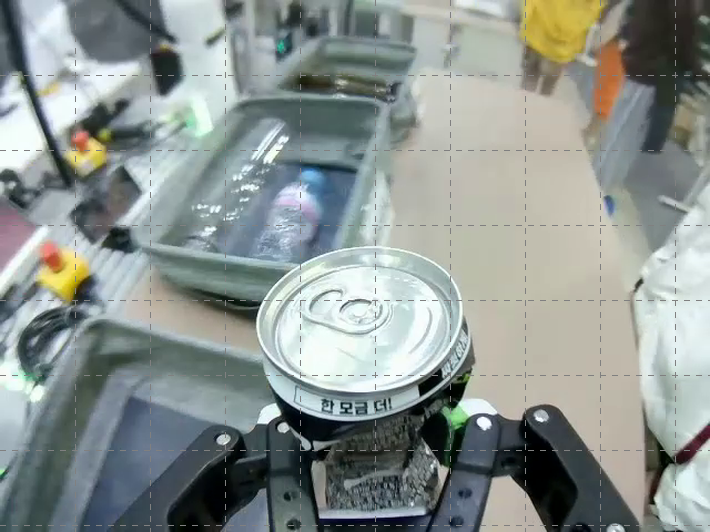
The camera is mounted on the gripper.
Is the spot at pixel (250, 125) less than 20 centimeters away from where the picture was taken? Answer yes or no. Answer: no
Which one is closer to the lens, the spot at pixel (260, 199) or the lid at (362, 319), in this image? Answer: lid at (362, 319)
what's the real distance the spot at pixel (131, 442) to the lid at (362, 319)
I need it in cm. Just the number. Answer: 32.6
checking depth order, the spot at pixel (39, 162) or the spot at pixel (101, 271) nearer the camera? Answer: spot at pixel (101, 271)
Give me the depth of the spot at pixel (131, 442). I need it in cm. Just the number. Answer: 30.8
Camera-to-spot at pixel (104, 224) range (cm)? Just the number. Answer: 58.3
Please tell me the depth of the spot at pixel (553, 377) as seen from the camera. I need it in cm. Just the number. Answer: 38.0
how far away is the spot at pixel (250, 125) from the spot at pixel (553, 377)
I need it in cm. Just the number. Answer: 50.2
